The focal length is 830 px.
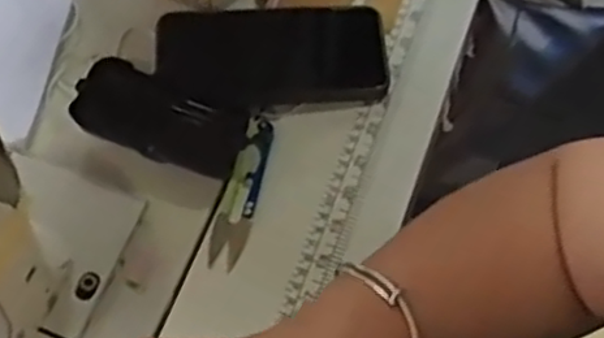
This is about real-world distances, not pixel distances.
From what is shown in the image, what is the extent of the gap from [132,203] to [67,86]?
3.85 inches

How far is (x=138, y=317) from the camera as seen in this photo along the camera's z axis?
18.87 inches

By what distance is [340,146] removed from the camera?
536 millimetres

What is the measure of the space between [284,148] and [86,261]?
143 millimetres

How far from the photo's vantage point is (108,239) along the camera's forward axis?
0.498 metres

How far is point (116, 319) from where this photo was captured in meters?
0.477

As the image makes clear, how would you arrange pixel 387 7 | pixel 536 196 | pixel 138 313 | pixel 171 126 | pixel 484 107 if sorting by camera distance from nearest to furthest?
pixel 536 196 → pixel 138 313 → pixel 171 126 → pixel 387 7 → pixel 484 107

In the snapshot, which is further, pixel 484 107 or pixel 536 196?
pixel 484 107

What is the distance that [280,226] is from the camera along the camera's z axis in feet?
1.675

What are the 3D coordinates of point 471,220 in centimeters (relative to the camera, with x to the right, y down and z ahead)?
(8.7, 2.6, 42.9)

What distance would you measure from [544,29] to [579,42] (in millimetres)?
48

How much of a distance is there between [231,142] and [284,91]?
1.93 inches

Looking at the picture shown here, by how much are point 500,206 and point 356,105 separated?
15.0cm

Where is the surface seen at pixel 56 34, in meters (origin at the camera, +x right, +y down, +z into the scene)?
(-0.169, -0.093, 0.563)

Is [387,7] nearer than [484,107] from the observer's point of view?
Yes

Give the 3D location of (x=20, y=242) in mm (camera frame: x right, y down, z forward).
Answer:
(-138, 36, 396)

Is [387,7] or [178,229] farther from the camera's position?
[387,7]

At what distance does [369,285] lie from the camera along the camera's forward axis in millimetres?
394

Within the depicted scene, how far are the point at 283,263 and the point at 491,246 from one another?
138 millimetres

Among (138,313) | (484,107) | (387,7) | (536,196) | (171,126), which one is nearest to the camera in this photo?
(536,196)

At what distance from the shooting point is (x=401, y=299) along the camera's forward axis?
0.392 metres

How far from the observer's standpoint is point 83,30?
582 mm

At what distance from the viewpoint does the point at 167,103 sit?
531mm
